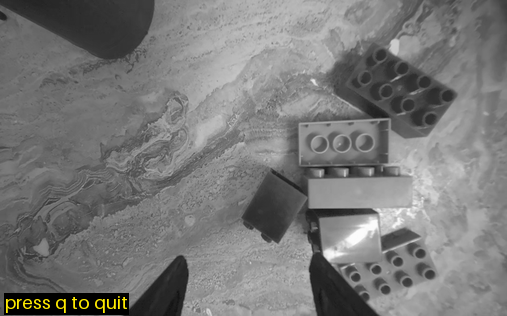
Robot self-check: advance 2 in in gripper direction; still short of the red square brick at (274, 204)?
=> no
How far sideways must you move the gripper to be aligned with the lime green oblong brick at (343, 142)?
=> Best guess: 2.9 in right.
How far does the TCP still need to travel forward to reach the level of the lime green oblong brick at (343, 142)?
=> I'd say 2.5 in.
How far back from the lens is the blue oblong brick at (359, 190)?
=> Roughly 4.6 in.
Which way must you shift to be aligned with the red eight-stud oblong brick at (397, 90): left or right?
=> Right, as far as I can tell.
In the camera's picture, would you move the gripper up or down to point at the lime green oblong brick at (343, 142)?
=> Move up in the image.
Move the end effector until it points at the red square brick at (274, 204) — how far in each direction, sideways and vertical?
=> Move the gripper 0.8 in right and 0.3 in up.
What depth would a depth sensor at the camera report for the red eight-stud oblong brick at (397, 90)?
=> 4.8 in.
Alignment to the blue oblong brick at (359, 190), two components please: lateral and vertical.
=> Slide 2.9 in right and 0.8 in up.
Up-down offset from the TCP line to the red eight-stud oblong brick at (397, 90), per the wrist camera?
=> Shift 3.0 in up to line up.
